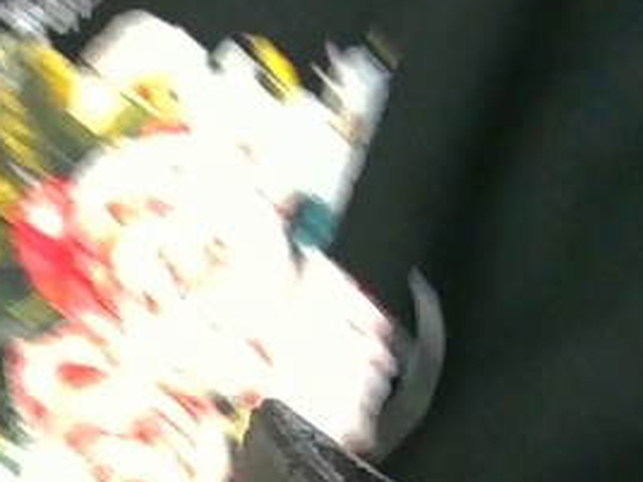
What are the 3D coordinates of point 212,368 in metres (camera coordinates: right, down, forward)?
(-0.030, 0.035, 0.286)

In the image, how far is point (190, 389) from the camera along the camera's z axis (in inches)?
11.24

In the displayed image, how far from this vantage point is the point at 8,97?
31.6 cm

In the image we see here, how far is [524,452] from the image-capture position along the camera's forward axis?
0.26 metres

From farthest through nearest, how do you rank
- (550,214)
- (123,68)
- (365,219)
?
(123,68) → (550,214) → (365,219)

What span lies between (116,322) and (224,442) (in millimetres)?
47

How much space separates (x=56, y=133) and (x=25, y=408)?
84 mm

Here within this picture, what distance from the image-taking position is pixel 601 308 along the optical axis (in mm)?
267

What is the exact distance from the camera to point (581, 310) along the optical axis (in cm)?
26.8

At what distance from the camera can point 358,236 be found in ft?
0.82

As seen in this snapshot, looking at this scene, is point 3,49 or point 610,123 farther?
point 3,49

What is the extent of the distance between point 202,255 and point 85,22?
84 millimetres

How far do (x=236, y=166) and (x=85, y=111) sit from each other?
0.05 metres

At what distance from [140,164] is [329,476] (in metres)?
0.20

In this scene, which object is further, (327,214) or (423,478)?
(327,214)

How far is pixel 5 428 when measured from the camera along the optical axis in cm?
29.4

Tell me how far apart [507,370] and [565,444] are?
0.069 feet

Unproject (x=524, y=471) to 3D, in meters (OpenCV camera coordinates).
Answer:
(0.045, 0.054, 0.258)

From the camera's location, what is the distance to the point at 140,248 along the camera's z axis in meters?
0.30

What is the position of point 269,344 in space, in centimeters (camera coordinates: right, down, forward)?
(-1.5, 2.8, 28.4)

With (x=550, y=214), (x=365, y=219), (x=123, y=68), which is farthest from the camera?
(x=123, y=68)

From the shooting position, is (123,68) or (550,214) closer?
(550,214)

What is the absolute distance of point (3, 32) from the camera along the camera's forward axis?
321mm
